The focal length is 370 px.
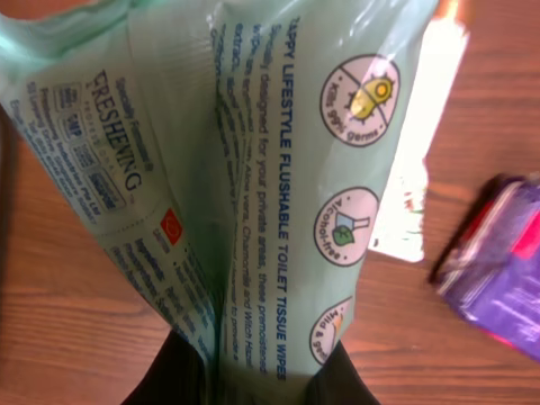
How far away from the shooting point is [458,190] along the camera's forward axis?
13.47 inches

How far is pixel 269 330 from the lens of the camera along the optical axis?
2.57 inches

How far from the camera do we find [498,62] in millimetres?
326

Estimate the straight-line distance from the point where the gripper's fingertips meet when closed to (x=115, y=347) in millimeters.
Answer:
317

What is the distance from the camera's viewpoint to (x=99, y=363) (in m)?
0.356

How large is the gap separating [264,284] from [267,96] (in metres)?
0.033

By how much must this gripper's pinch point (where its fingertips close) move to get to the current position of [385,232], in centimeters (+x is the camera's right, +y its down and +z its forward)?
(10.0, -1.0, 20.7)

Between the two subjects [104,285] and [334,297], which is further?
[104,285]

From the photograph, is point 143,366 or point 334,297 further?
point 143,366

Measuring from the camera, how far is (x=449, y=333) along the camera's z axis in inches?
14.37

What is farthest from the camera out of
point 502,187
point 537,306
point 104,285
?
point 104,285

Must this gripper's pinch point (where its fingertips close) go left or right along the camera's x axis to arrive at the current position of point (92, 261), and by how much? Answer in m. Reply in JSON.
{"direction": "left", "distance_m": 0.162}

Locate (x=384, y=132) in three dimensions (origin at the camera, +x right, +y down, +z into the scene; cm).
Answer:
(1.9, -1.2, 6.4)

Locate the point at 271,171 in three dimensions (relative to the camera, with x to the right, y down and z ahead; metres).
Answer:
(0.000, -0.005, 0.064)

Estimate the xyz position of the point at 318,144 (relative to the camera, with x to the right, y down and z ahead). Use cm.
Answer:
(0.8, -1.0, 6.2)

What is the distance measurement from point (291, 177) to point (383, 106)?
1.9cm

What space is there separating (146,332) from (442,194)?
12.18 inches

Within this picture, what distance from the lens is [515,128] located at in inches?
13.20

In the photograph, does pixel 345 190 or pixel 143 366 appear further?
pixel 143 366

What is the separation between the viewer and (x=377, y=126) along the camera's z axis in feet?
0.206

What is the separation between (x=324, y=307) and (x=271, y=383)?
0.016m

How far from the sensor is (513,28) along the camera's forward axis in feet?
1.056

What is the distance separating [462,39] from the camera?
0.280 meters

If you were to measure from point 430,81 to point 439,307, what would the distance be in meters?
0.211

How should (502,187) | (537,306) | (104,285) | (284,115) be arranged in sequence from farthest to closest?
(104,285), (502,187), (537,306), (284,115)

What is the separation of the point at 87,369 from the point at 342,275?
0.385m

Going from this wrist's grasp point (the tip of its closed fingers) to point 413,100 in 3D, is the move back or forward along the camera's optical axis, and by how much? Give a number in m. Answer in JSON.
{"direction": "forward", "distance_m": 0.187}
